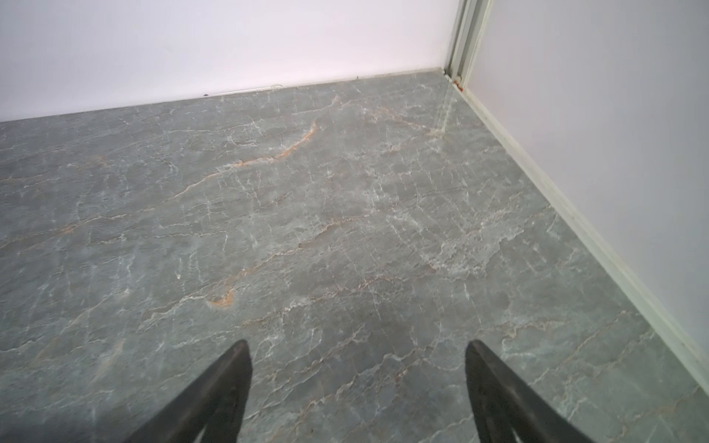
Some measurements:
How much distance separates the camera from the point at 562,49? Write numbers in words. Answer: Twenty-seven centimetres.
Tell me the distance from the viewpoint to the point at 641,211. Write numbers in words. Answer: Twenty-two centimetres.
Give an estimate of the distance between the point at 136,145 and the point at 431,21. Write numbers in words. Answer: Forty-four centimetres.
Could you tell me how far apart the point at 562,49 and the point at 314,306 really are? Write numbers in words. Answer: Thirty-six centimetres.
